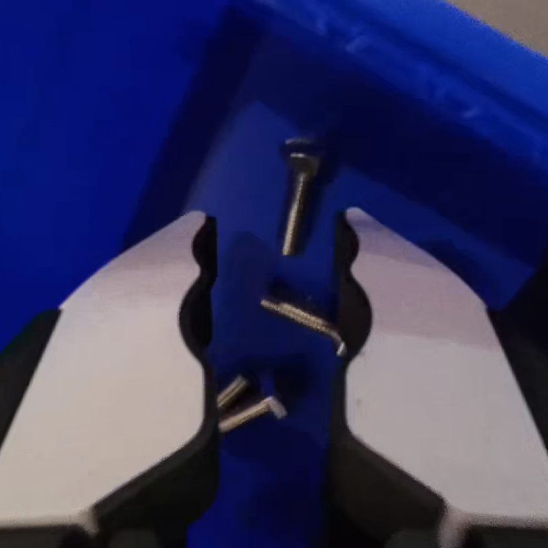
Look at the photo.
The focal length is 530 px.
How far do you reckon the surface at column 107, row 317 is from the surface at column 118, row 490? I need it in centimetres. 3.4 cm
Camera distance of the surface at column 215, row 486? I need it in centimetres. 7.7 cm
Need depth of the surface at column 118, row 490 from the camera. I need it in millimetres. 66 mm
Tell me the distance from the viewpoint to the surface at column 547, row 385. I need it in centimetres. 7.9 cm
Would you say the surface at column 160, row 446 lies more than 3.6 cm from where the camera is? yes
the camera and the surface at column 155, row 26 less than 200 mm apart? yes
